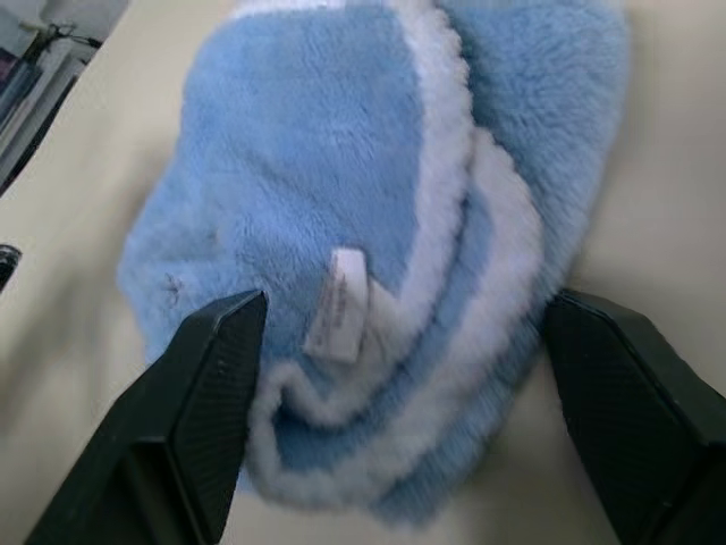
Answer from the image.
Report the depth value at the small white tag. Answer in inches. 4 inches
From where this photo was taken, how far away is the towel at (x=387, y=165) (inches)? 4 inches
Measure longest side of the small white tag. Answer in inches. 1 inch
